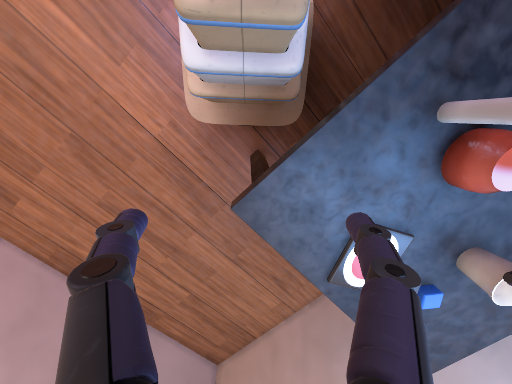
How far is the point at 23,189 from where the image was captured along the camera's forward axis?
1.147m

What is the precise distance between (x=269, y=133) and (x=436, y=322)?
3.177ft

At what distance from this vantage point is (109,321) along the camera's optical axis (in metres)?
0.056

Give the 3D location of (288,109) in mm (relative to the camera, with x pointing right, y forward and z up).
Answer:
(140, 866, 356)

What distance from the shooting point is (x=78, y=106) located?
39.74 inches

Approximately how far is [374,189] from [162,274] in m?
1.442

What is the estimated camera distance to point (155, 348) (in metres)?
1.481

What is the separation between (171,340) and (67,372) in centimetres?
203.5

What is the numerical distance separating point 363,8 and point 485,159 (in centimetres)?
96.9

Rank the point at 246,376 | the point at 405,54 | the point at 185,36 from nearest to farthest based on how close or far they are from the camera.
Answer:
the point at 405,54, the point at 185,36, the point at 246,376

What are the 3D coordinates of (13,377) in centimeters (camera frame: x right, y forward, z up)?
(-114.3, 94.8, -87.5)

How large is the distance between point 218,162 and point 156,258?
79.0cm

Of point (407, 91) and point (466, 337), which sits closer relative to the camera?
point (407, 91)

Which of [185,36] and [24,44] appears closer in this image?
[185,36]

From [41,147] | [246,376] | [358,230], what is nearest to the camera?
[358,230]

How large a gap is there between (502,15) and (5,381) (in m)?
2.025

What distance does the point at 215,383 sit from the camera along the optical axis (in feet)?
5.363

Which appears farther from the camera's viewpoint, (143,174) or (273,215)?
(143,174)

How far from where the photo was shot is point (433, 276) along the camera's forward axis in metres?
0.513

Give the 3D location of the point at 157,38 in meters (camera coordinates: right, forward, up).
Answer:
(-0.453, 0.924, 0.706)

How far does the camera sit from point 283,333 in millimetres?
1515

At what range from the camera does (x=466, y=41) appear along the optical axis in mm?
335

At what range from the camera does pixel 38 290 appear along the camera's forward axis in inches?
47.79
